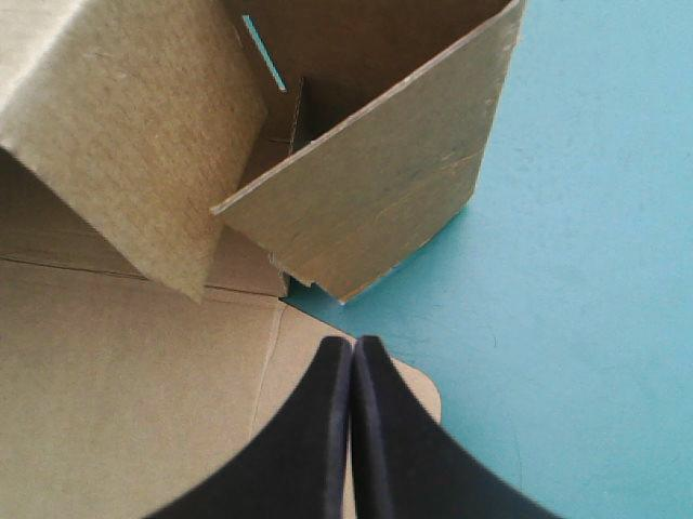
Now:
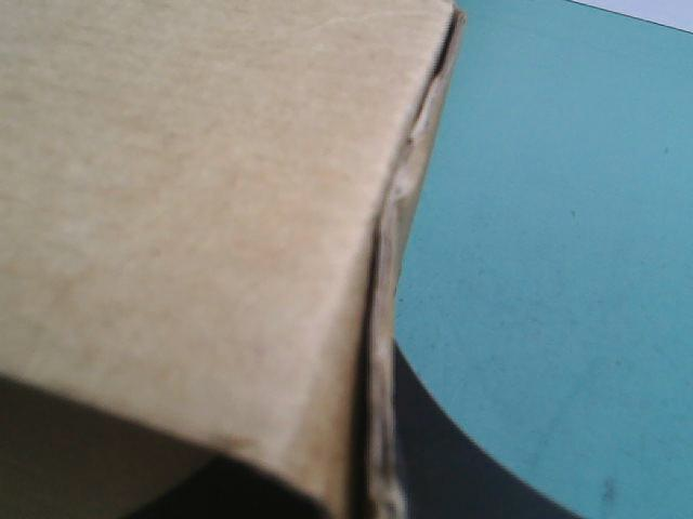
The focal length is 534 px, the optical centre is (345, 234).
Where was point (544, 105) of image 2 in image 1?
out of view
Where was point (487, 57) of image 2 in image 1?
out of view
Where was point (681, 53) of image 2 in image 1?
out of view
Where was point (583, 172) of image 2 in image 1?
out of view
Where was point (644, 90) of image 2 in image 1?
out of view
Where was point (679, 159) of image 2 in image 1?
out of view
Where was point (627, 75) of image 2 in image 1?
out of view
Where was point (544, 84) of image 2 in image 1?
out of view
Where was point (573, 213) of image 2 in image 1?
out of view
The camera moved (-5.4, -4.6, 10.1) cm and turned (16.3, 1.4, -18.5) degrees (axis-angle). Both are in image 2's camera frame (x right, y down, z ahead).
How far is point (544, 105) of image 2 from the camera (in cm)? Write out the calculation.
Same point in image 1: out of view, so can't triangulate
Depth ≈ 35.2 cm
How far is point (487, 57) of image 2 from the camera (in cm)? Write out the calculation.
Same point in image 1: out of view, so can't triangulate
Depth ≈ 37.7 cm
